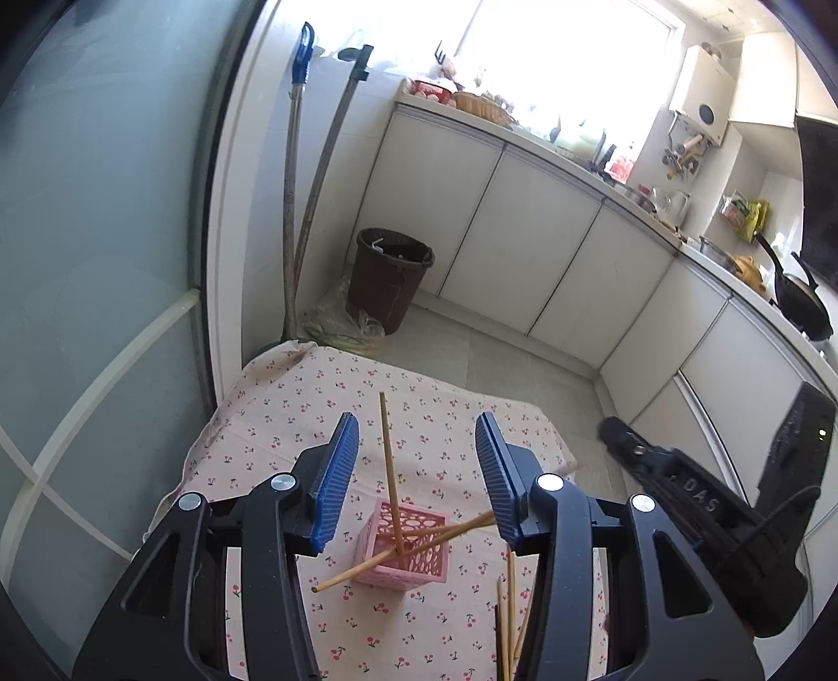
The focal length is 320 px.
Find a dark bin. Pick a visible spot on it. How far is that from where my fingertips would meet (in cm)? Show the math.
Where the fingertips would meet: at (418, 426), depth ≈ 13.1 cm
Dark bin: at (385, 282), depth ≈ 95.1 cm
Ahead = object depth − fingertip depth = 95.1 − 13.1 = 82.0 cm
Right of the fingertips ≈ -9.9 cm
Down from the fingertips ≈ -21.2 cm
Distance = √(ahead² + right² + down²) = √(82.0² + (-9.9)² + (-21.2)²) = 85.3 cm
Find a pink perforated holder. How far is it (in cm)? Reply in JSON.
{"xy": [429, 566], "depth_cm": 26.2}
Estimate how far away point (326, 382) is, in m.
0.505
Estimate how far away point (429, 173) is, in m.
1.001
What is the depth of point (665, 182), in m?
1.194
